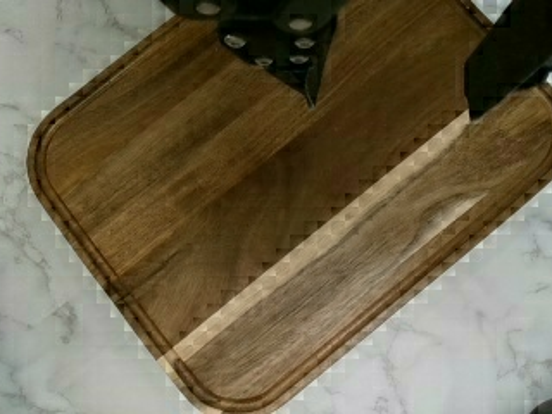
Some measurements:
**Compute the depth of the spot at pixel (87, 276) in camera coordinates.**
It's 17.8 in away.

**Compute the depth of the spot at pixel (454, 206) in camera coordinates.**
It's 16.9 in away.

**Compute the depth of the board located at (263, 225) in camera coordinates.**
It's 17.1 in away.

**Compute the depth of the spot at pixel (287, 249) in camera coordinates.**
It's 17.0 in away.

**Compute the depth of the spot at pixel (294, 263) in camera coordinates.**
It's 16.9 in away.

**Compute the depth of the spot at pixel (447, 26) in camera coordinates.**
It's 17.6 in away.

